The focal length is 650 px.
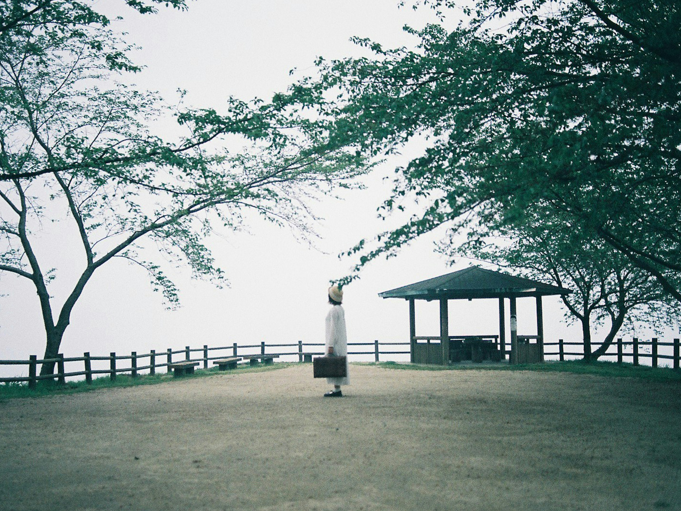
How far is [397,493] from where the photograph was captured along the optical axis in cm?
504

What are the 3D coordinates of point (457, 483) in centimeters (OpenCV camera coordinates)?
(96, 188, 531)

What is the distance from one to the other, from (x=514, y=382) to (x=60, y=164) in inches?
441

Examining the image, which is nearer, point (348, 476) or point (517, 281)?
point (348, 476)

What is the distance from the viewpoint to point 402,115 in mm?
9181

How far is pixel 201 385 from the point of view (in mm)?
16241

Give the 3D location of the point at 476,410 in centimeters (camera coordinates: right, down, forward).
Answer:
(208, 238, 987)

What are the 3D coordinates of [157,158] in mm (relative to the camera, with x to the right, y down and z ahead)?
(-3644, -1934, 12915)

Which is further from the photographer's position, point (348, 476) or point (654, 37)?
point (654, 37)

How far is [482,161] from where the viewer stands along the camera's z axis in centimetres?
1137

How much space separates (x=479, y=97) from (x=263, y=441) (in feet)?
19.0

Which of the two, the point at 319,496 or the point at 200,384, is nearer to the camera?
the point at 319,496

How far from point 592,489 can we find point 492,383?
10.00 meters

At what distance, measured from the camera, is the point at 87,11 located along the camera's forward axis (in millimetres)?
12216

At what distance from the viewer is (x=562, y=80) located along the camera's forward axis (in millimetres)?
9919

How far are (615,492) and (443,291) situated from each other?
16.9 m

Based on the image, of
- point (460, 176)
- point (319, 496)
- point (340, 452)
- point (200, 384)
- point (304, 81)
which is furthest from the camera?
point (200, 384)

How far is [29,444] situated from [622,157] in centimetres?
913

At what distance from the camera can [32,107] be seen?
17.1m

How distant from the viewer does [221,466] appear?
6.08 meters

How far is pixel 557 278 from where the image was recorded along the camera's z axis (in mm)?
24827

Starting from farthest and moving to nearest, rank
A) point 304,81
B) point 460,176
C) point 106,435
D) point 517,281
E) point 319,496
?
point 517,281
point 304,81
point 460,176
point 106,435
point 319,496

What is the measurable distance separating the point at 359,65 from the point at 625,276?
16.2 m
